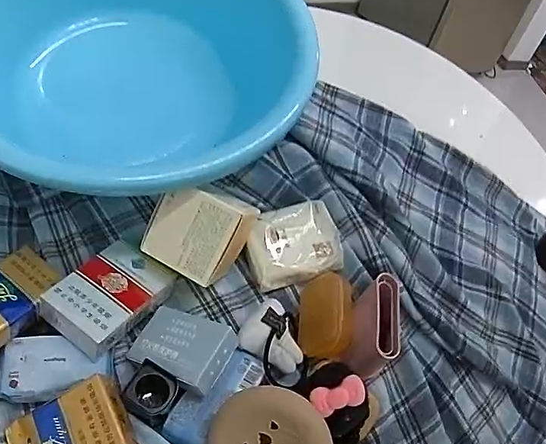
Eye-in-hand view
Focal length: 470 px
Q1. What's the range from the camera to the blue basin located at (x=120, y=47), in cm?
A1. 42.2 cm

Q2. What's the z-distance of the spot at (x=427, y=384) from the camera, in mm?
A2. 326 mm

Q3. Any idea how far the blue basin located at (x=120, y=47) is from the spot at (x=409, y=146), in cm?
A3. 29.8 cm

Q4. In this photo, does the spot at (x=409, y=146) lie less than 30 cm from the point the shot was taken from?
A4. No

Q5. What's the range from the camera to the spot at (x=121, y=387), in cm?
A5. 27.7 cm

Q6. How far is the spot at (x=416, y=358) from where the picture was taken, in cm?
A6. 33.6 cm

